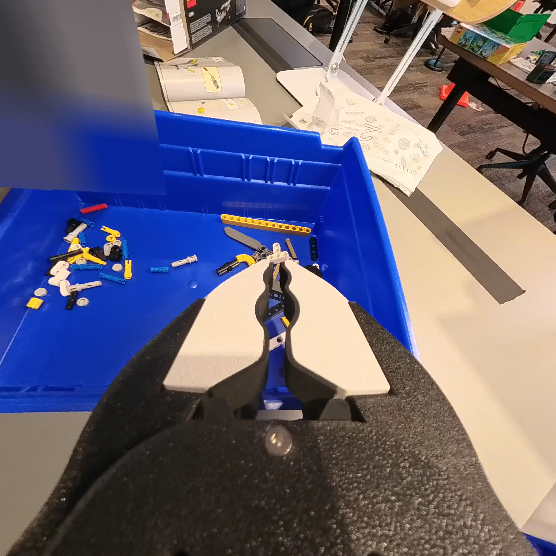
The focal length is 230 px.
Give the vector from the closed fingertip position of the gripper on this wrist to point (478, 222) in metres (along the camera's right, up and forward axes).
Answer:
(0.287, 0.070, 0.190)

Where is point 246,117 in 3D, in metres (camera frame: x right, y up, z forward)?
(-0.048, 0.239, 0.348)

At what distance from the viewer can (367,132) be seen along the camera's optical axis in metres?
0.378

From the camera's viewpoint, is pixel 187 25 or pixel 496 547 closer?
pixel 496 547

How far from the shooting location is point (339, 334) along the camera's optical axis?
3.18 inches

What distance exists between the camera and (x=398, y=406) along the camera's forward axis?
61 millimetres

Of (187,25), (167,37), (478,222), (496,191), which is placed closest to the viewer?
(478,222)

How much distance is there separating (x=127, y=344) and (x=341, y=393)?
195 millimetres

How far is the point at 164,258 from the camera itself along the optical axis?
0.779 feet

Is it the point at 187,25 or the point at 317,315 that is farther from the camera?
the point at 187,25

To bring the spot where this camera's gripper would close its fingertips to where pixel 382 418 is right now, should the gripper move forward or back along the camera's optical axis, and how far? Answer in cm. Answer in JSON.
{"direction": "back", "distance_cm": 8.6}

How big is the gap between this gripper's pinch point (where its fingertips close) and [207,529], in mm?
118

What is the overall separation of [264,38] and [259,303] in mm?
723

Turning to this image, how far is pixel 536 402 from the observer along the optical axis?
22.1 cm

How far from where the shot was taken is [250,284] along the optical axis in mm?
105

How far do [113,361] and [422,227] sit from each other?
0.377 metres

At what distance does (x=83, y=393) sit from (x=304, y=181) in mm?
232

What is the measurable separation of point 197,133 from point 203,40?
47.5cm

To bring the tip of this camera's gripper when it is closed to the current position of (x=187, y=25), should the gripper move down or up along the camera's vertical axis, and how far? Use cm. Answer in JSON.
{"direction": "up", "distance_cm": 45.7}

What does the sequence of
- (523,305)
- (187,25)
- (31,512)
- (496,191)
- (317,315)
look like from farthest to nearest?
(187,25) → (496,191) → (523,305) → (31,512) → (317,315)

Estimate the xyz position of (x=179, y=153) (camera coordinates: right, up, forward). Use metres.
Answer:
(-0.089, 0.113, 0.211)

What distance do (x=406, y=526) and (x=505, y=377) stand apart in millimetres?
282

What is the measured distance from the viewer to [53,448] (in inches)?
6.33

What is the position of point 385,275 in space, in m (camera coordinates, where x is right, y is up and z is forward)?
(0.068, 0.002, 0.148)

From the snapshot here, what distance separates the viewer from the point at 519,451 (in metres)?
0.199

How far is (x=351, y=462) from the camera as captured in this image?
4.7cm

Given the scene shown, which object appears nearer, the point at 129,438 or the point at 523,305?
the point at 129,438
